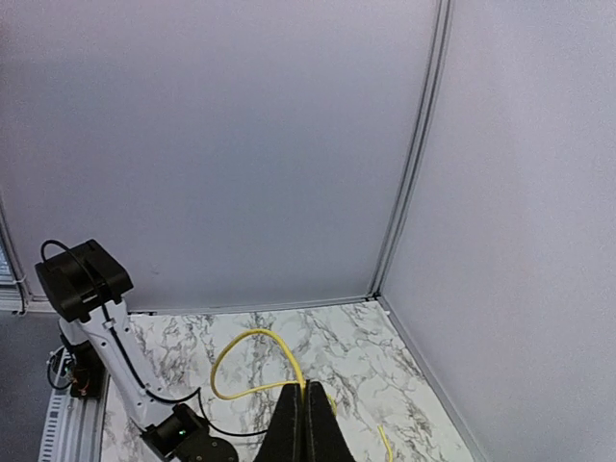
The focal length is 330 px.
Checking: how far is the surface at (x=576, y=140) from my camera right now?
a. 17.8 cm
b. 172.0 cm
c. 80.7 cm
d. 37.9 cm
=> d. 37.9 cm
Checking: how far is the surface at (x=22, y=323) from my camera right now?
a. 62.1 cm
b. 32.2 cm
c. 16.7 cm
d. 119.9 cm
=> a. 62.1 cm
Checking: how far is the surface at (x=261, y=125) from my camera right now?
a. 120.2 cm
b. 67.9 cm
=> b. 67.9 cm
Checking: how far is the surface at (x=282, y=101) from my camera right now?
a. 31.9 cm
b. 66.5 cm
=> b. 66.5 cm
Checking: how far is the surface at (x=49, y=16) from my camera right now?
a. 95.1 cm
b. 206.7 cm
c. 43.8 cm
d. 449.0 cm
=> c. 43.8 cm
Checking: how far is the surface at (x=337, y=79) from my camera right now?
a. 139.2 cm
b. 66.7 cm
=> b. 66.7 cm
